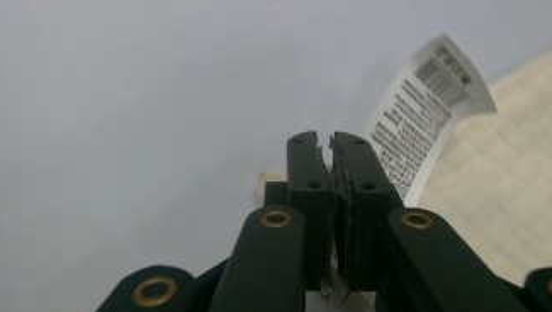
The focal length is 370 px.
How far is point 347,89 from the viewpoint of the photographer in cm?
14.4

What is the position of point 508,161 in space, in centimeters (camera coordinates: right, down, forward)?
(8.5, 0.2, 12.9)

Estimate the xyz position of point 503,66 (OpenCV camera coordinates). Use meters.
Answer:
(0.098, -0.038, 0.153)

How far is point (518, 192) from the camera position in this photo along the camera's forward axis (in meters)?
0.123

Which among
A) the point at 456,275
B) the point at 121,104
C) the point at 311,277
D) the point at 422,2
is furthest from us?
the point at 422,2

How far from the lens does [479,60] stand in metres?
0.155

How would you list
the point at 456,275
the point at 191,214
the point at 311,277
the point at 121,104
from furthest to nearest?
the point at 121,104, the point at 191,214, the point at 311,277, the point at 456,275

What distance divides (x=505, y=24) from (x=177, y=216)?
0.548 ft

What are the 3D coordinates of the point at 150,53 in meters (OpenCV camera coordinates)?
(-0.049, -0.040, 0.149)

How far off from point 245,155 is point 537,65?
0.437 ft

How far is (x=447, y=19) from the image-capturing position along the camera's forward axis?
0.167 meters

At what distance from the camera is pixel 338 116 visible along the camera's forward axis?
13.7 centimetres

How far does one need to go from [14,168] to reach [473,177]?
152 mm

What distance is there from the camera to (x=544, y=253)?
0.112 m

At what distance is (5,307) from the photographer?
3.96 inches

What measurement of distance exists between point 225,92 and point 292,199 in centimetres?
7.0

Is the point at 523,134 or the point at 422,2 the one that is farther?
the point at 422,2

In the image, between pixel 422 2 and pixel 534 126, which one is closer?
pixel 534 126

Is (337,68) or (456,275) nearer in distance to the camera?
(456,275)

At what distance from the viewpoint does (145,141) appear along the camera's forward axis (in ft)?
0.422

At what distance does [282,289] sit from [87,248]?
7.6 cm

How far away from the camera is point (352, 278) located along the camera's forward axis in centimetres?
8.2

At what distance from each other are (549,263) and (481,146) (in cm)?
4.5
